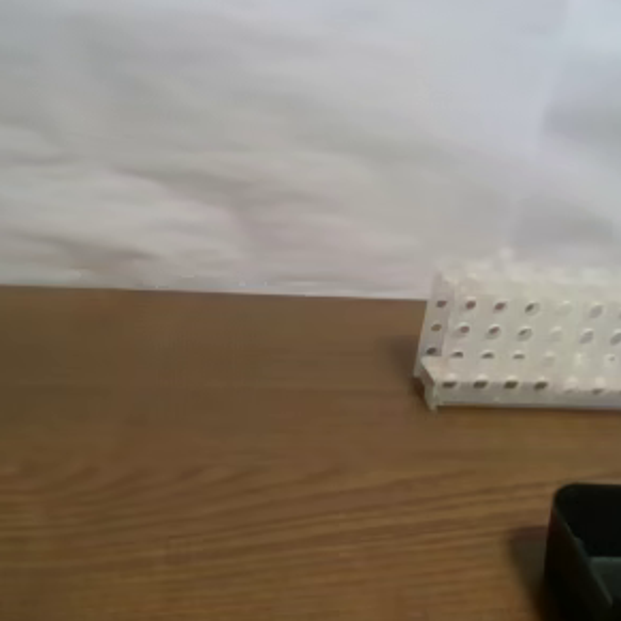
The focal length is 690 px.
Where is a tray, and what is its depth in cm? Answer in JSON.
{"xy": [592, 602], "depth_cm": 29.7}
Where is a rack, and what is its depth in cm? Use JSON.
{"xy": [560, 340], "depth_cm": 47.6}
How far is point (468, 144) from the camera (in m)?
0.580
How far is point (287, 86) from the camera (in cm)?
54.7
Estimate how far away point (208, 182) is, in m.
0.584
